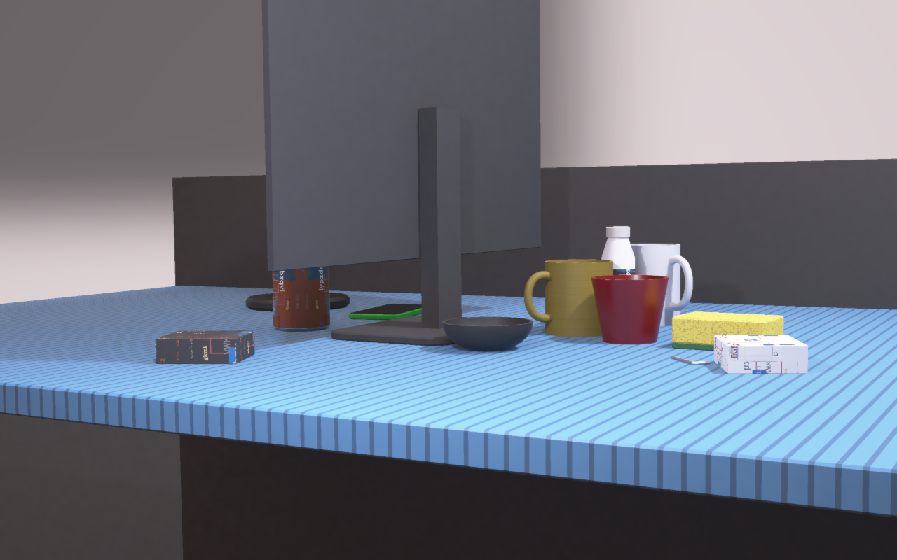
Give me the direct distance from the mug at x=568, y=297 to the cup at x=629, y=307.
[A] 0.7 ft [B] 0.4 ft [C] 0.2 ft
[B]
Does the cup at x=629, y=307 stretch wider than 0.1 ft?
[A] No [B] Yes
[B]
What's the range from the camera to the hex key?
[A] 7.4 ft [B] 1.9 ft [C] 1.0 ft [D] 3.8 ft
[D]
